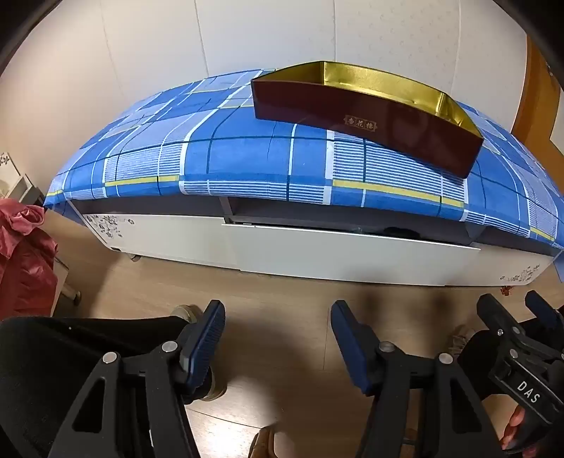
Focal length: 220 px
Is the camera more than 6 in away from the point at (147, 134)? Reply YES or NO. YES.
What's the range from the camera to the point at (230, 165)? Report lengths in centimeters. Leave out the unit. 23.0
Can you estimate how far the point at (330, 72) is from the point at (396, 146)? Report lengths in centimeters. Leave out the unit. 32.3
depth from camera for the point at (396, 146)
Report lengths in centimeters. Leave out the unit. 18.8
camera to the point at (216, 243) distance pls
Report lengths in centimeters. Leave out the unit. 44.3
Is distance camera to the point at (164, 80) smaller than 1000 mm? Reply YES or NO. YES.
